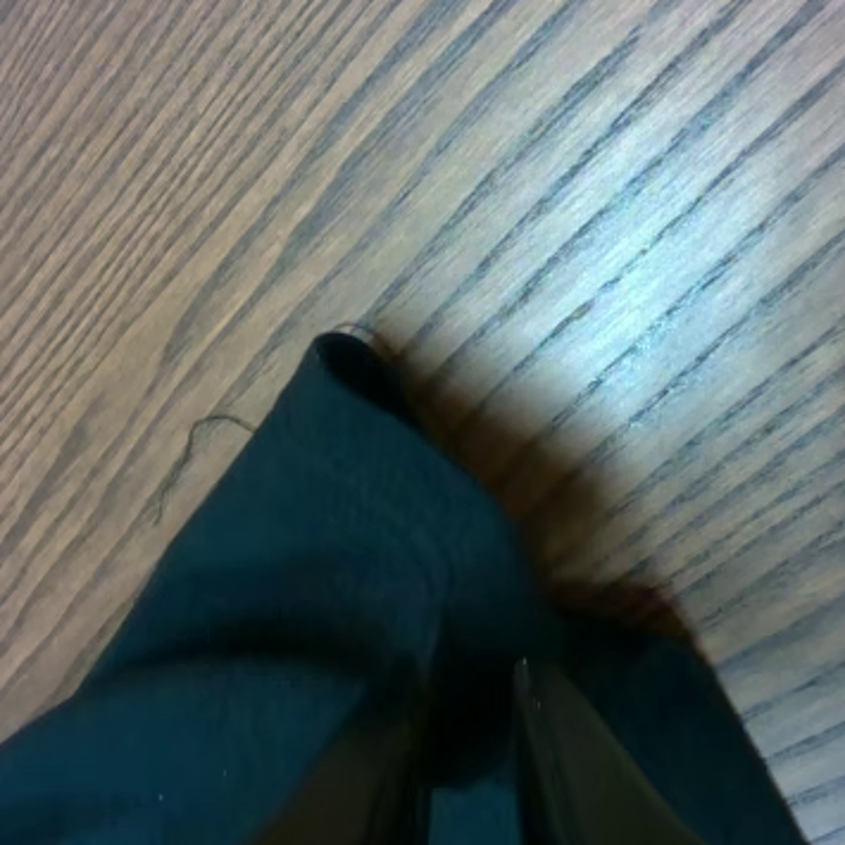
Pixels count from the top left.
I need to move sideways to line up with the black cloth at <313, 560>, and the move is 0.03 meters to the left.
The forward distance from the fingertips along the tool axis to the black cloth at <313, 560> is 0.06 meters.
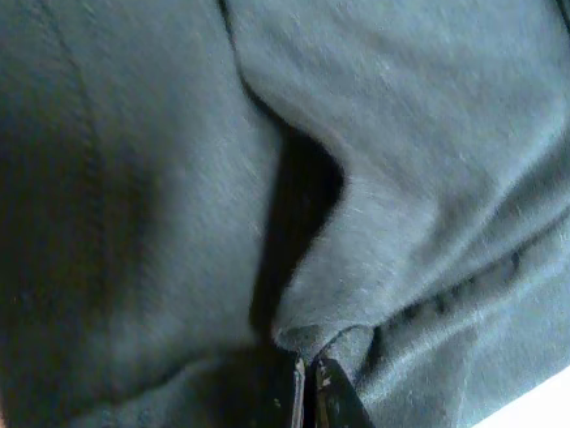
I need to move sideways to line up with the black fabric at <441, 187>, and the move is 0.04 meters to the right.
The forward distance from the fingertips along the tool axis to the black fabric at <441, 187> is 0.04 meters.
